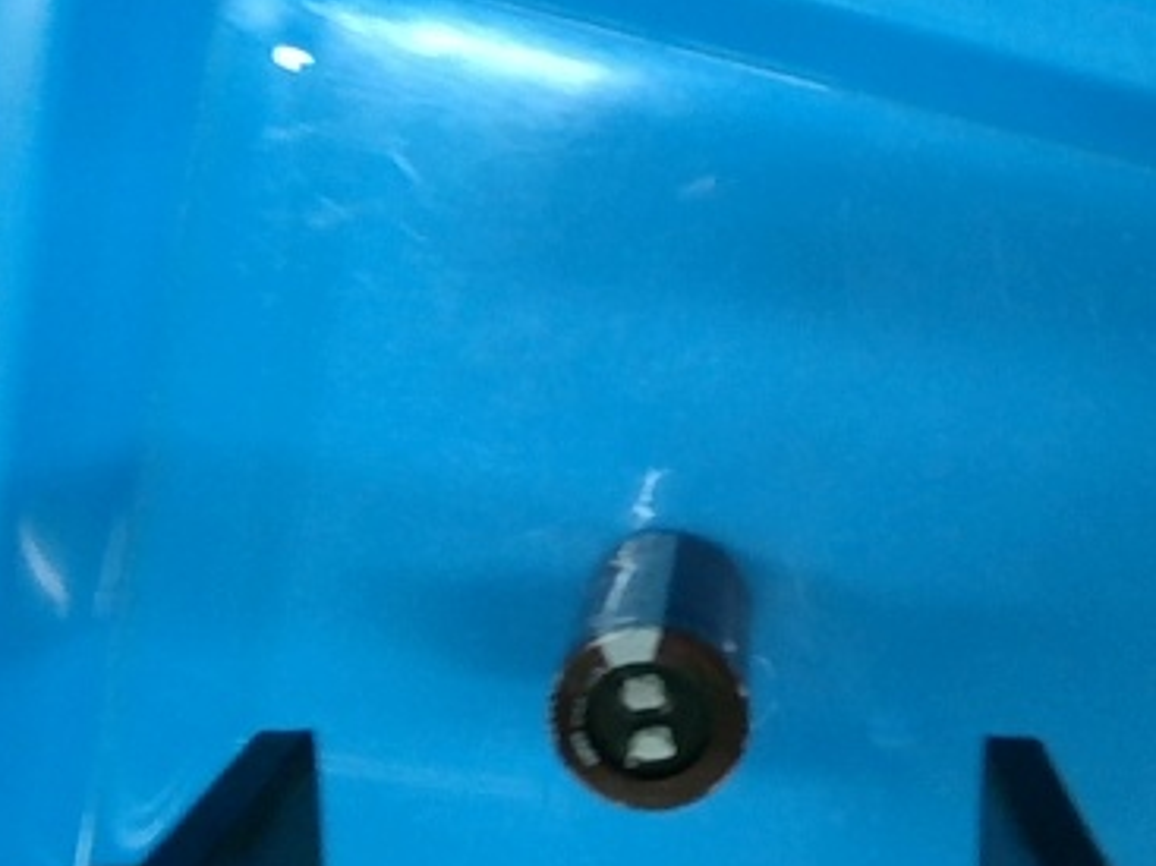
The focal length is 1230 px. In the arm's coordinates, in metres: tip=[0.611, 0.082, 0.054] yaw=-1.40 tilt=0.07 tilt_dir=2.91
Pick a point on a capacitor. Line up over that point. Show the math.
Capacitor: at (647, 694)
Spot straight below the gripper: (658, 758)
Gap right in the image: about -0.001 m
Gap up in the image: about 0.009 m
Image right, in the arm's axes = (cos(yaw), sin(yaw)) = (cos(-1.40), sin(-1.40)) = (0.170, -0.985)
Image up, in the arm's axes = (-sin(yaw), cos(yaw)) = (0.985, 0.170)
Move = gap right * image right + gap up * image up = -0.001 * (0.170, -0.985) + 0.009 * (0.985, 0.170) = (0.009, 0.003) m
Goal = tip + move = (0.611, 0.082) + (0.009, 0.003) = (0.620, 0.085) m
Distance to move = sqrt(0.009^2 + 0.003^2) = 0.009 m
Lined up already (within 0.02 m)? 0.009 < 0.02, so yes
